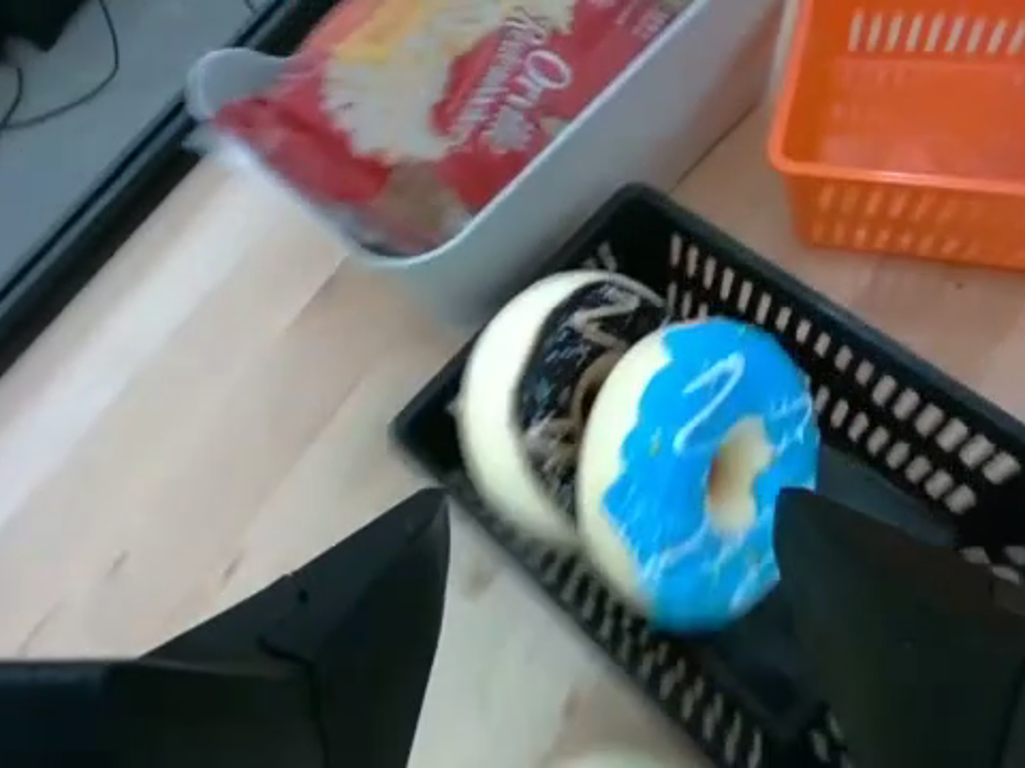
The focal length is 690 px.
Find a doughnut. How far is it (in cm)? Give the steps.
Location: (703, 434)
Edge pixels: (640, 609), (749, 327)
Apparent size = √((749 − 640)² + (609 − 327)²) = 302 px
True size ≈ 7.9 cm
Distance from the camera = focal length × true size ÷ apparent size = 690 × 7.9 ÷ 302 = 18.0 cm
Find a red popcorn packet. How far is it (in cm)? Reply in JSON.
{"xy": [428, 88], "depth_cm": 23.4}
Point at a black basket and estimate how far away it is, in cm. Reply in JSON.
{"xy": [936, 461], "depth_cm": 19.7}
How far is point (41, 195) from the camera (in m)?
1.640
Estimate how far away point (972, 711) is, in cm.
6.4
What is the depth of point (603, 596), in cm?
19.4
